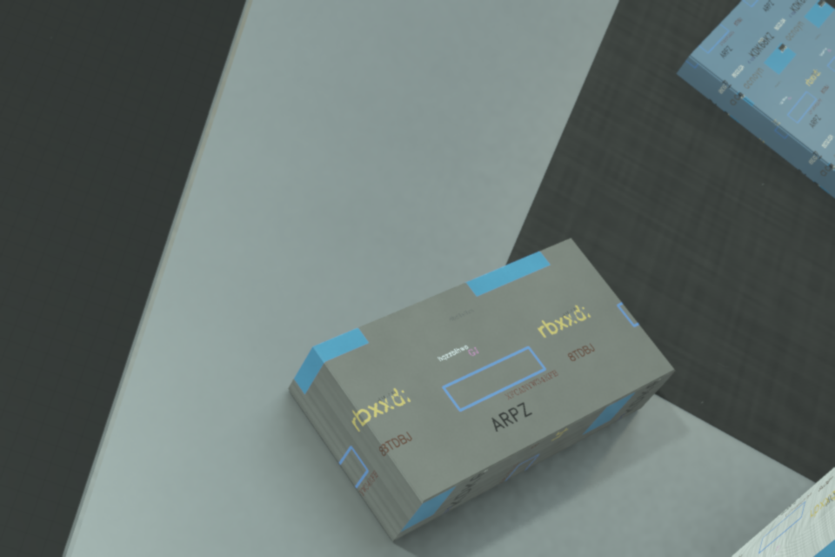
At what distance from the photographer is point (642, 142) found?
925mm

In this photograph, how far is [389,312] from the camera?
0.78 meters

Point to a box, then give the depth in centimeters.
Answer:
(477, 384), 72.3 centimeters

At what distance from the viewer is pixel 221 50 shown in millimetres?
1974

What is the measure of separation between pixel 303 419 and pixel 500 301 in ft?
0.37

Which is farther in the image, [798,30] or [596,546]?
[798,30]

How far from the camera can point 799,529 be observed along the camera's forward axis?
622 mm

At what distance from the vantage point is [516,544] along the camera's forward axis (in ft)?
2.38

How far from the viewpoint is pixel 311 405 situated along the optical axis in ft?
2.35

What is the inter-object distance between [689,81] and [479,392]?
0.34 meters

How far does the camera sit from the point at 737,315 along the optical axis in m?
0.87

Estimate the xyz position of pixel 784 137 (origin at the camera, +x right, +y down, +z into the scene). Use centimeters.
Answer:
(22.2, -8.6, 95.8)

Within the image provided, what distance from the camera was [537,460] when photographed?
0.75 metres

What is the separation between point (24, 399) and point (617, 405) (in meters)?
0.96

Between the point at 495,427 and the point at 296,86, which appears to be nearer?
the point at 495,427

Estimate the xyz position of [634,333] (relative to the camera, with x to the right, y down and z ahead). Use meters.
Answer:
(0.107, 0.027, 0.779)

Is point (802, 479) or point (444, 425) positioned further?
point (802, 479)

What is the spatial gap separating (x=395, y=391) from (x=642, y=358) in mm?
138
